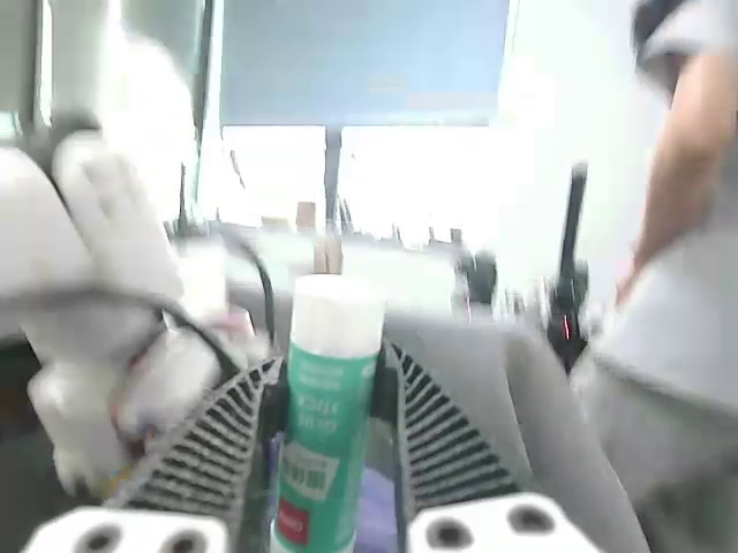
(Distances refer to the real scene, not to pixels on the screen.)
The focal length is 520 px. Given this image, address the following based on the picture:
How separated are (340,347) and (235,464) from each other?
3.7 centimetres

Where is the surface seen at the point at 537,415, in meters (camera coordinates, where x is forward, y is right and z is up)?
(0.454, 0.138, -0.121)

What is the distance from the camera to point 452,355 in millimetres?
485

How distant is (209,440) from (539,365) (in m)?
0.404

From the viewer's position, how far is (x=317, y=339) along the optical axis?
0.402 ft

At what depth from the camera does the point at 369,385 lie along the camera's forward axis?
13.0cm

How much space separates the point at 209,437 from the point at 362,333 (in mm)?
41

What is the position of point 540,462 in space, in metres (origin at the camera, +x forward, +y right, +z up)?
(0.453, 0.140, -0.161)

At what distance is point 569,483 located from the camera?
44.4 cm

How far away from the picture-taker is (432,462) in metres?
0.092

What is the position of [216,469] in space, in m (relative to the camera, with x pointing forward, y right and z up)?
(0.091, -0.028, -0.034)

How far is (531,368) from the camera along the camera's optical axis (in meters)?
0.459

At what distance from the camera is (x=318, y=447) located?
12.7 cm

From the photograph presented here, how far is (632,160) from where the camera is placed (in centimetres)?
224.7

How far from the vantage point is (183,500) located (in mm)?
85
